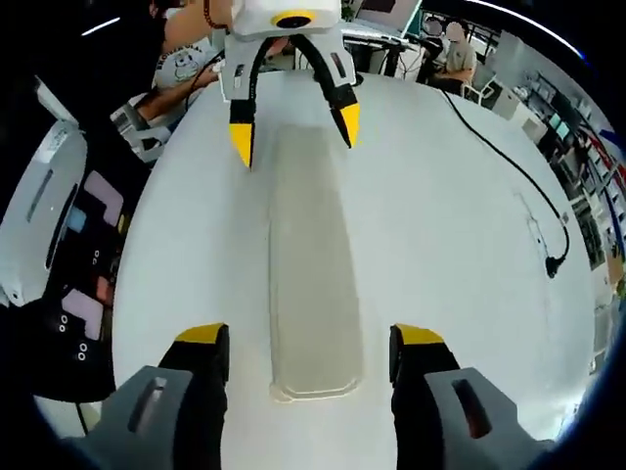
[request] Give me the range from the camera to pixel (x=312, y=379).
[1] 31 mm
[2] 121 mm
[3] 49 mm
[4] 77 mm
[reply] 2
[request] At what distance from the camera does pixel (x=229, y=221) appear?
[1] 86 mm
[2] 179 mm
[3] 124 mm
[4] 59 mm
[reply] 2
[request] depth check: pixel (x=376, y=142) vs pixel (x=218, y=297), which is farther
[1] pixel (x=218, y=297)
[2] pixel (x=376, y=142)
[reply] 2
